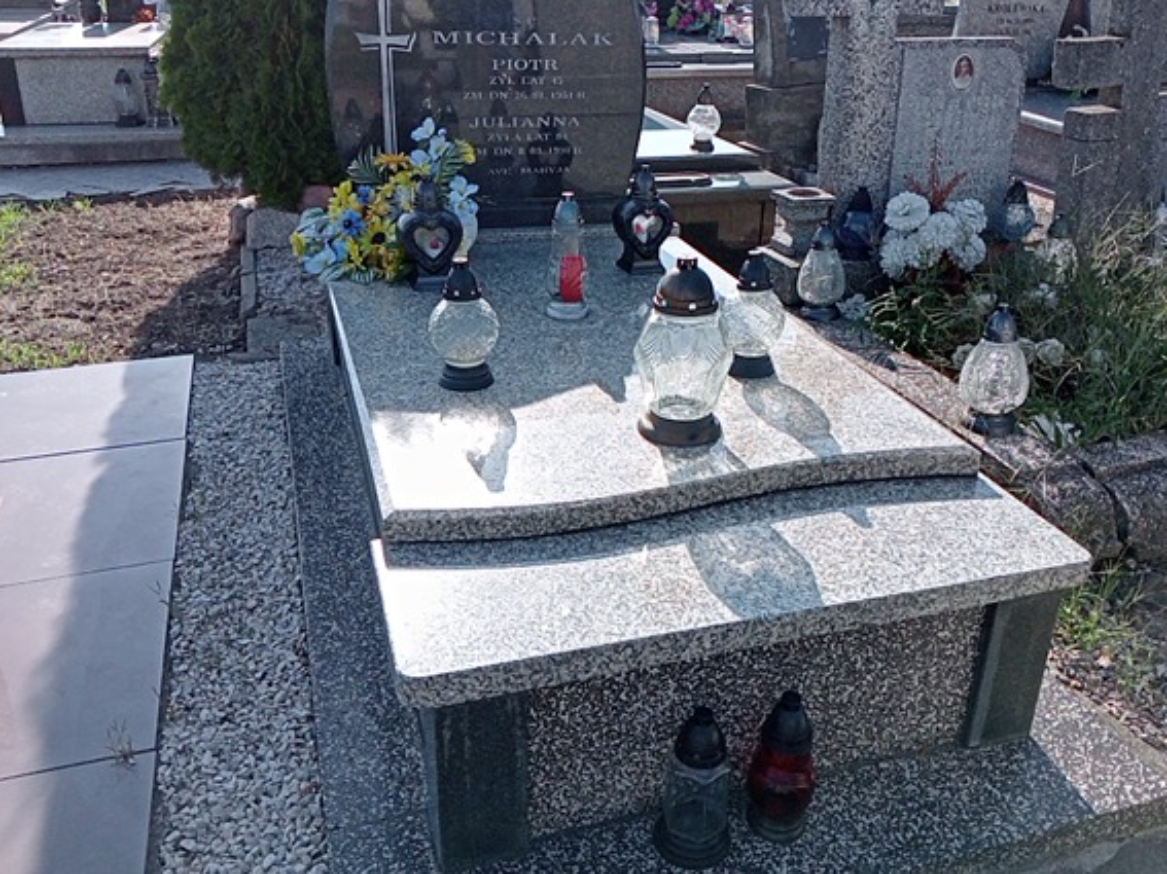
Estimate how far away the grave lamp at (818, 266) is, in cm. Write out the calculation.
Endpoints: (826, 222), (818, 321)
True span ≈ 25.6 cm
Apparent span = √((826 - 818)² + (321 - 222)²) = 99 px
Focal length ≈ 1070 px
Distance from the camera = focal length · true span / apparent span = 1070 · 25.6 / 99 = 276.7 cm
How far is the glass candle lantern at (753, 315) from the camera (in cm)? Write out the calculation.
Endpoints: (749, 252), (765, 378)
True span ≈ 23.4 cm
Apparent span = √((765 - 749)² + (378 - 252)²) = 127 px
Distance from the camera = focal length · true span / apparent span = 1070 · 23.4 / 127 = 197.1 cm
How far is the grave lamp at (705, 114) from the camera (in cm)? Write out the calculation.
Endpoints: (711, 91), (691, 146)
True span ≈ 24.8 cm
Apparent span = √((711 - 691)² + (146 - 91)²) = 59 px
Distance from the camera = focal length · true span / apparent span = 1070 · 24.8 / 59 = 449.8 cm
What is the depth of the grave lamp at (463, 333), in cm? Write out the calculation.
Endpoints: (463, 258), (449, 390)
True span ≈ 25.5 cm
Apparent span = √((463 - 449)² + (390 - 258)²) = 133 px
Distance from the camera = focal length · true span / apparent span = 1070 · 25.5 / 133 = 205.2 cm
